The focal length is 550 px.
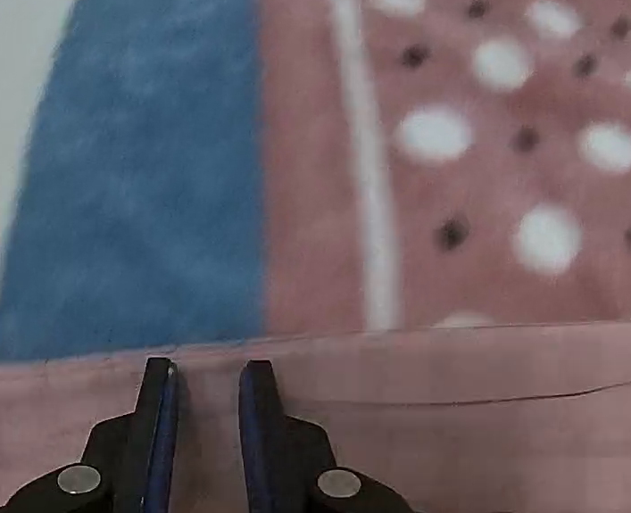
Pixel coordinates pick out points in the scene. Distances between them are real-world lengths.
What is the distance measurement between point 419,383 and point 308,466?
0.043 m

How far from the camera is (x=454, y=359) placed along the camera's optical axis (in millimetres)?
122

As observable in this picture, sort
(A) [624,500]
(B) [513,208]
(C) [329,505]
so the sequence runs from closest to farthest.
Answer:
(C) [329,505] → (A) [624,500] → (B) [513,208]

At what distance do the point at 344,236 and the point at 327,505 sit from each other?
0.270 ft

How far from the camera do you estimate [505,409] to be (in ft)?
0.381

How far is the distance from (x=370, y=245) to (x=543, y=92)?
0.080 m

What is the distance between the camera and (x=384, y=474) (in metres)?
0.113

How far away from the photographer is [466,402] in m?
0.118

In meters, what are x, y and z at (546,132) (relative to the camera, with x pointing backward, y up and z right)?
(-0.156, 0.036, 0.072)

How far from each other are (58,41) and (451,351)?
174 mm

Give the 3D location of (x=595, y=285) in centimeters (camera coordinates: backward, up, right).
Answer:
(-13.7, -0.8, 7.8)

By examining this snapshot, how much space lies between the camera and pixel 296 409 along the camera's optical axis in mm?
120

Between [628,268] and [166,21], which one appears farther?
[166,21]

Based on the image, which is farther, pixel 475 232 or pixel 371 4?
pixel 371 4

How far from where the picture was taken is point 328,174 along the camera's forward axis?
0.152m

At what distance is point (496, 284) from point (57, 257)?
0.122 metres

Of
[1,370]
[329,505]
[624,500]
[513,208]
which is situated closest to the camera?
[329,505]

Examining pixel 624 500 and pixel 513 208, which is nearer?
pixel 624 500

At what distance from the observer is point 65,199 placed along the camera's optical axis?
153 millimetres

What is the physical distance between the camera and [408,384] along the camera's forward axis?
12.1 cm

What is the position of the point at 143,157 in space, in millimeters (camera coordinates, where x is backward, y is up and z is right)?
(-157, 30, -51)

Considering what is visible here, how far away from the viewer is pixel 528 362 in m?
0.120
